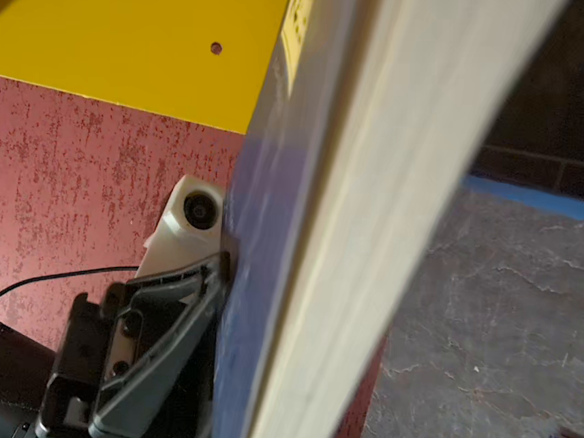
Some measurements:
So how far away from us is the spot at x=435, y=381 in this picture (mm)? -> 464 millimeters
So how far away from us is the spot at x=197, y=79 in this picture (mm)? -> 237 millimeters
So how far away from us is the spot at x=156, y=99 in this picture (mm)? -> 235 millimeters
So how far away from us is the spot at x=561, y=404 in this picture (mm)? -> 332 millimeters
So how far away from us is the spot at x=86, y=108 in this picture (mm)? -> 506 millimeters
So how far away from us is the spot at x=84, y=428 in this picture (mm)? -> 183 millimeters
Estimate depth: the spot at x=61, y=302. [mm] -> 528 millimeters
